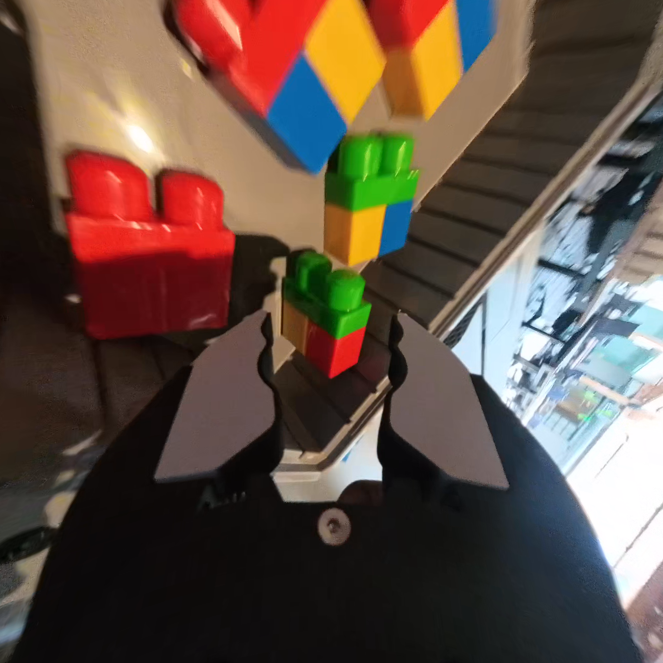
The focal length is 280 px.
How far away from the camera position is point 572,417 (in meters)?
4.89

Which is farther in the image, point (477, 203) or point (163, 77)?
point (477, 203)

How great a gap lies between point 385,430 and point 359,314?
0.13m

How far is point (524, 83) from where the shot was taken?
26.3 centimetres

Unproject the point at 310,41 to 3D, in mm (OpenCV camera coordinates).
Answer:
(-9, -124, 119)

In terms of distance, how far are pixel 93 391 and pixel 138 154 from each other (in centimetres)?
10.7

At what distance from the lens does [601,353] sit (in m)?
4.92

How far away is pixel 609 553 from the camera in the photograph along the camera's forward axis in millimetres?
4059

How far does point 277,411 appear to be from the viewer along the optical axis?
0.08 m

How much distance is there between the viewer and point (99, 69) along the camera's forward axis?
10.9 centimetres

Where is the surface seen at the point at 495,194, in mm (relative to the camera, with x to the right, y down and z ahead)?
(138, -116, 234)

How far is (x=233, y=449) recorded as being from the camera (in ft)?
0.22

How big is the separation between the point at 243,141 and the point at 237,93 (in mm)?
34

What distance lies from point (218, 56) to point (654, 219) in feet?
7.48

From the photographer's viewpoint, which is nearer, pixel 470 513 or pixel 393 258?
pixel 470 513

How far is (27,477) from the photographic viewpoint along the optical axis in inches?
3.20

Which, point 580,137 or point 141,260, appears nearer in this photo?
point 141,260

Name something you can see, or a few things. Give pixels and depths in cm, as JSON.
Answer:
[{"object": "large red block", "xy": [150, 251], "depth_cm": 12.6}]
